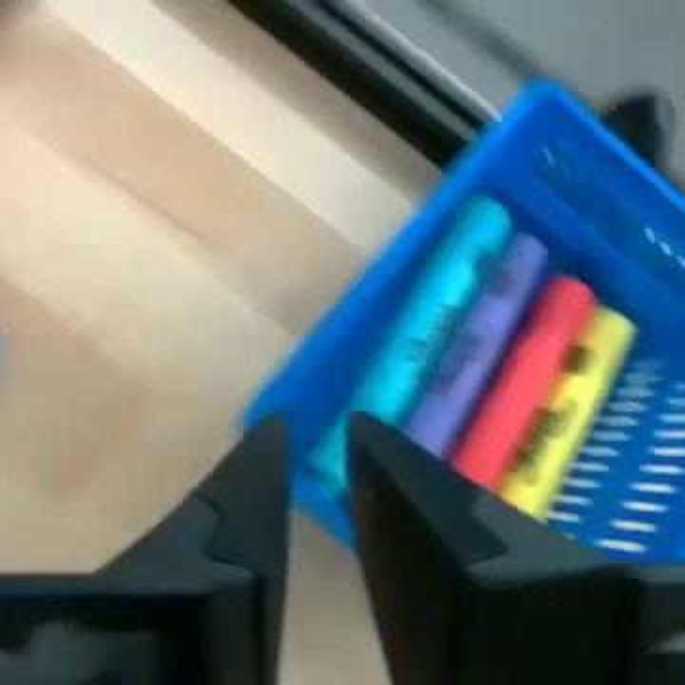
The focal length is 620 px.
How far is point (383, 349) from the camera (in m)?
0.202
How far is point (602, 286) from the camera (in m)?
0.227
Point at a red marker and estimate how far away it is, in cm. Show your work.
Location: (564, 311)
Edge pixels: (503, 369), (550, 395)
Size in the image = √((550 - 503)² + (395 - 369)²) = 54 px
Real size ≈ 1.8 cm
Distance = focal length × real size / size in the image = 620 × 1.8 / 54 = 20.7 cm
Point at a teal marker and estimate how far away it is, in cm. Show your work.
Location: (457, 269)
Edge pixels: (389, 330), (437, 358)
Size in the image = √((437 - 389)² + (358 - 330)²) = 56 px
Real size ≈ 1.8 cm
Distance = focal length × real size / size in the image = 620 × 1.8 / 56 = 19.9 cm
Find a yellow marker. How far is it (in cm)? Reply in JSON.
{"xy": [554, 438], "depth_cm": 20.5}
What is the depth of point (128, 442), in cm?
20.0
